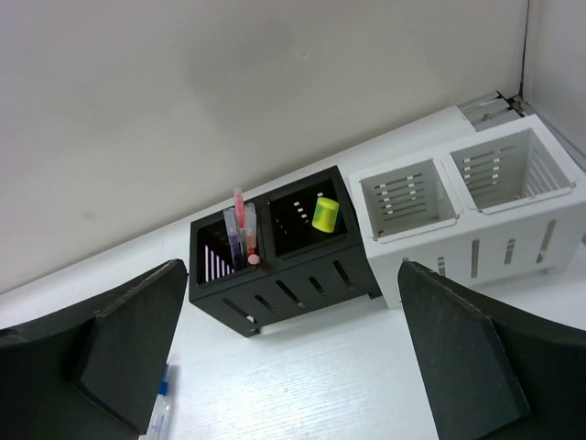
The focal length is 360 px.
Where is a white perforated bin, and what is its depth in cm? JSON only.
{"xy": [428, 213], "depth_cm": 42.2}
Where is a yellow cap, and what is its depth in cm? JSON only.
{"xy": [326, 208], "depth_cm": 38.4}
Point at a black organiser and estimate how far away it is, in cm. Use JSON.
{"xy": [312, 269], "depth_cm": 35.7}
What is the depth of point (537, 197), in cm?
29.3
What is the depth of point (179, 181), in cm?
57.8
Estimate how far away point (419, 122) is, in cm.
55.6
